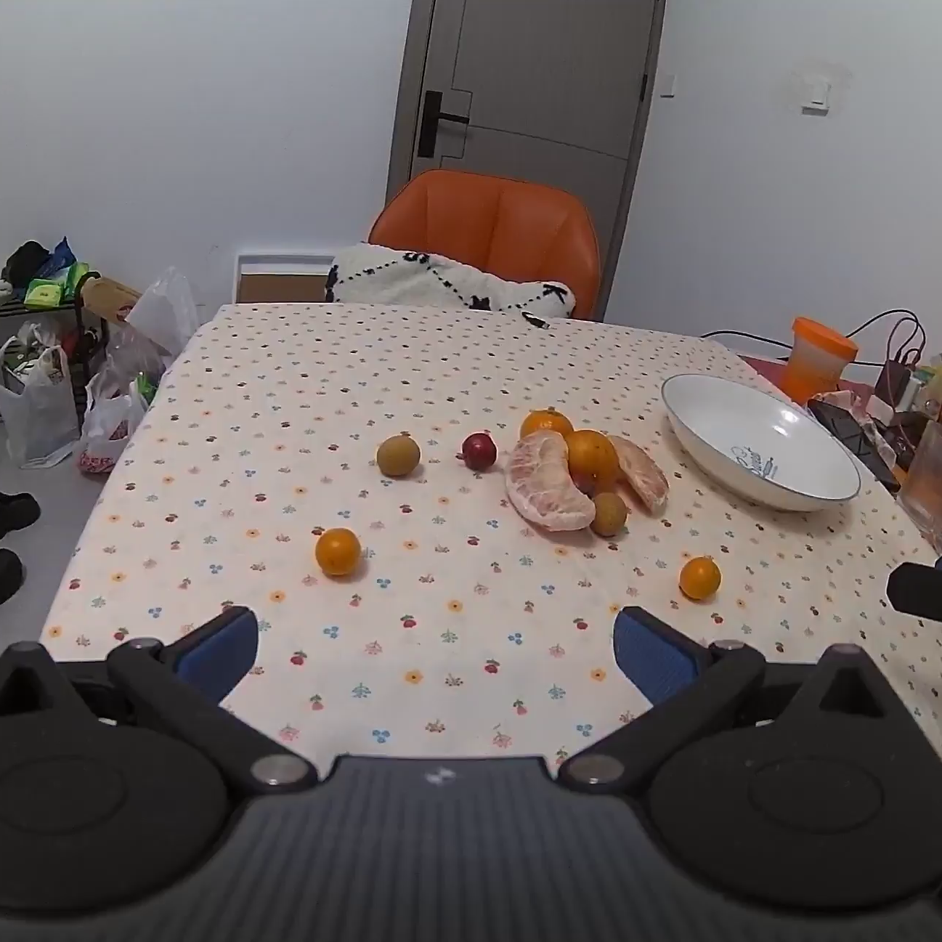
> To pick up the large peeled pomelo segment at (538, 481), how wide is it across, in centimeters?
The estimated width of the large peeled pomelo segment at (538, 481) is 4.1 cm.
> quick check: the white fleece blanket or the large peeled pomelo segment at (538, 481) closer to cam?
Between the white fleece blanket and the large peeled pomelo segment at (538, 481), the lens is nearest to the large peeled pomelo segment.
